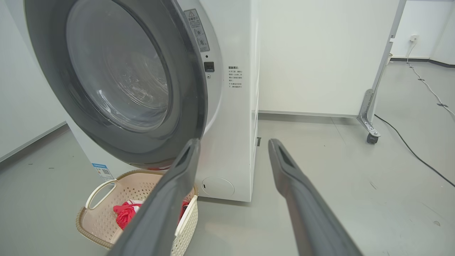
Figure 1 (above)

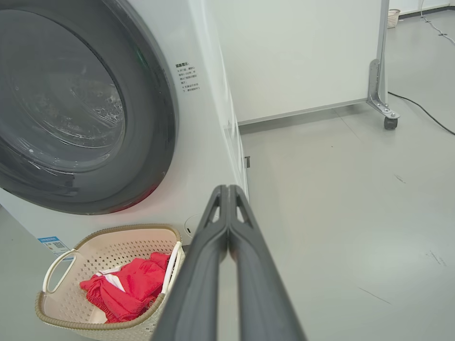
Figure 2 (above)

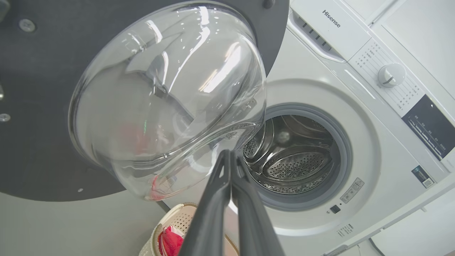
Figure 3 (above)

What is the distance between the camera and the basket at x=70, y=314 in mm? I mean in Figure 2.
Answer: It's 477mm away.
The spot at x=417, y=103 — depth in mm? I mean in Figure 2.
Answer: The camera is 1043mm from the spot at x=417, y=103.
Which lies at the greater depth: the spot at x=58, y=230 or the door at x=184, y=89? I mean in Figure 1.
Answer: the spot at x=58, y=230
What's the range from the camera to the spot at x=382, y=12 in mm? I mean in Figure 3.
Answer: That's 345mm.
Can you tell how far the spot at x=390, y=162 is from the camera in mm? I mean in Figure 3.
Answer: 418mm.
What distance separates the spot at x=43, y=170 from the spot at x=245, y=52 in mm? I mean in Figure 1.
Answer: Approximately 1154mm.
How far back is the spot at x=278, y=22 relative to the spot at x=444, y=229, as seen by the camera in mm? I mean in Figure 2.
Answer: Depth difference is 337mm.
